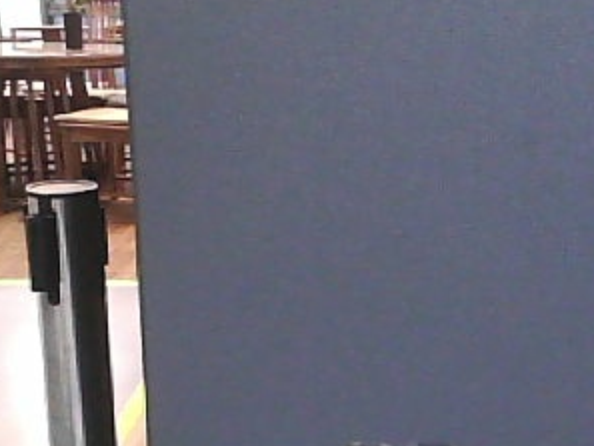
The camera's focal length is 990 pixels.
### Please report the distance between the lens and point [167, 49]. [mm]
495

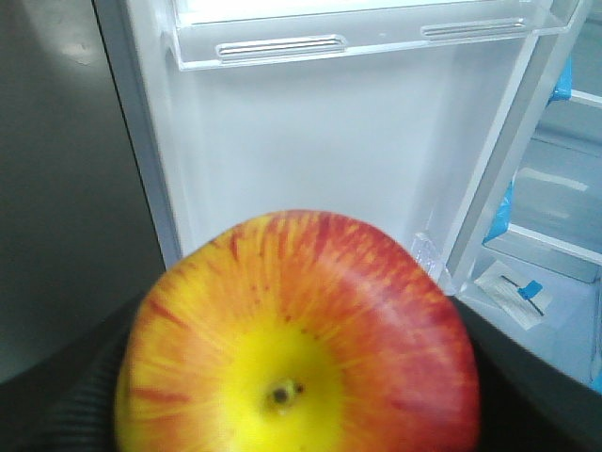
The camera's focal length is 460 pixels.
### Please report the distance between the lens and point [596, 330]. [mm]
958

